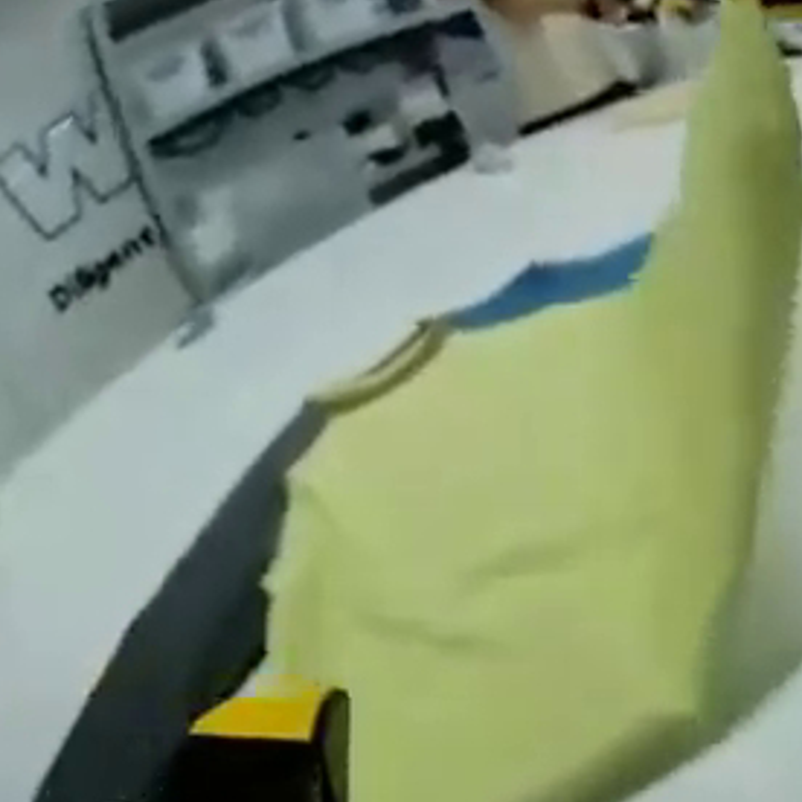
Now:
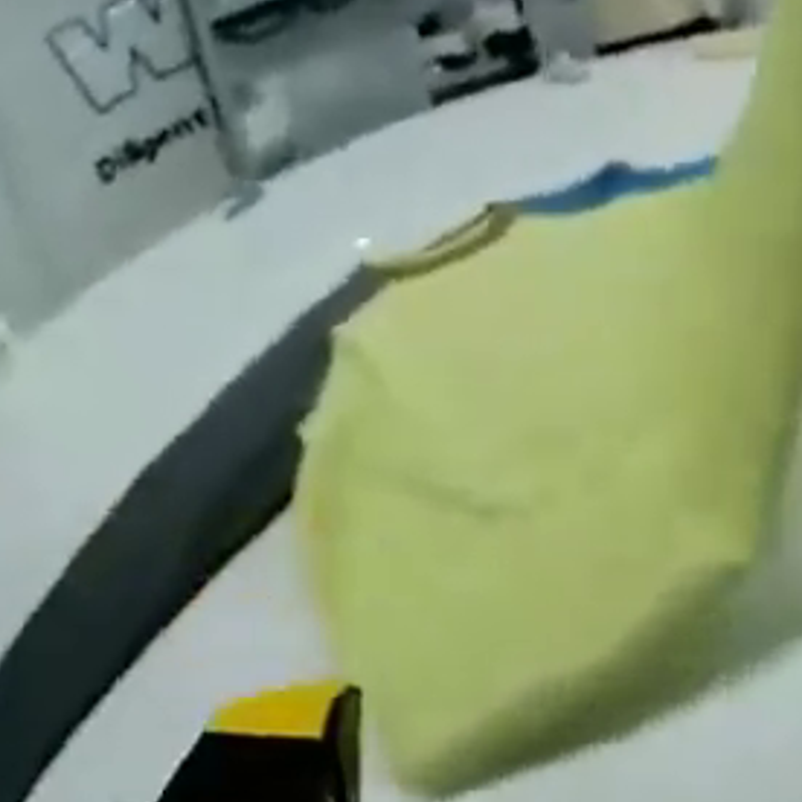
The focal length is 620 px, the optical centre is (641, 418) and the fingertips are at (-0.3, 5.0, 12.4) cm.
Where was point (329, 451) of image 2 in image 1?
[297, 598]
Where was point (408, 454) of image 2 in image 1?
[372, 591]
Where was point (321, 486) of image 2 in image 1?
[292, 635]
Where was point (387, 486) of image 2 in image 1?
[356, 626]
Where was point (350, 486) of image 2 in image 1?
[322, 630]
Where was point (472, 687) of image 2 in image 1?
out of view
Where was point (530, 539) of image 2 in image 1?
[490, 663]
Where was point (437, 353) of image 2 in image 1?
[386, 486]
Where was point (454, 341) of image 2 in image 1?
[400, 473]
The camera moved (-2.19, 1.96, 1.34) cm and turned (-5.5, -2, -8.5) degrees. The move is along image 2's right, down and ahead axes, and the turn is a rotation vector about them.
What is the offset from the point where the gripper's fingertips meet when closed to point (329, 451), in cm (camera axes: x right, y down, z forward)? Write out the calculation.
Match in image 1: (297, 598)
Lens distortion: too large to triangulate
Depth ~ 24.6 cm
Right of the camera ~ -13.6 cm
Down from the camera ~ 1.4 cm
Offset = (right, down, depth) - fingertips = (-13.6, 1.4, 24.6) - (-0.3, 5.0, 12.4) = (-13.3, -3.6, 12.2) cm
Is that point where the fingertips would close? no
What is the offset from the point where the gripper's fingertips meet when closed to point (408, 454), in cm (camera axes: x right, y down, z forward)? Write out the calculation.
Match in image 1: (372, 591)
Lens distortion: too large to triangulate
Depth ~ 24.8 cm
Right of the camera ~ -9.8 cm
Down from the camera ~ 1.5 cm
Offset = (right, down, depth) - fingertips = (-9.8, 1.5, 24.8) - (-0.3, 5.0, 12.4) = (-9.5, -3.5, 12.4) cm
Is that point where the fingertips would close? no
